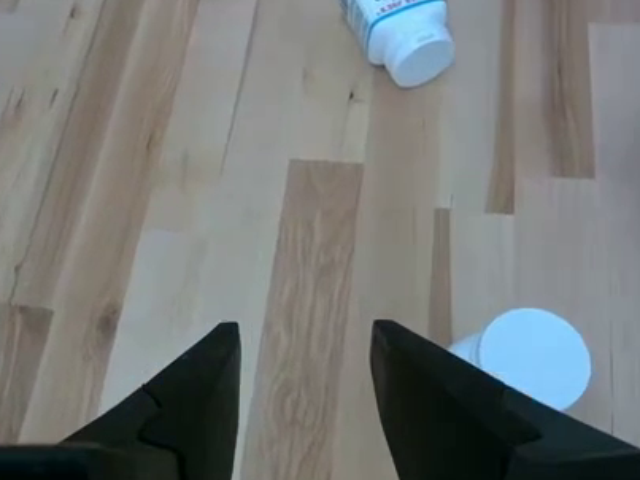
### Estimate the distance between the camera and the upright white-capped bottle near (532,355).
20.0 centimetres

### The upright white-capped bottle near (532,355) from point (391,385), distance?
12.6 centimetres

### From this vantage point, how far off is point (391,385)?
9.4 centimetres

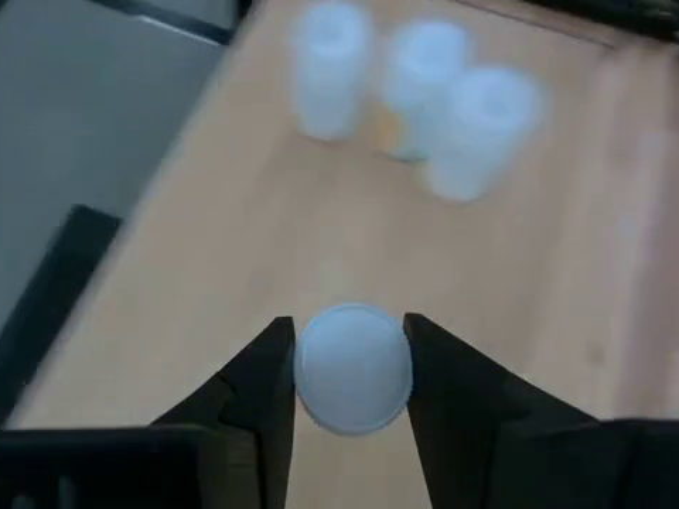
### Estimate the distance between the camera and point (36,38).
143.1 centimetres

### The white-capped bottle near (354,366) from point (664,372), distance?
36.3 centimetres

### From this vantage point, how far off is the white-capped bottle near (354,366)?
9.2 centimetres

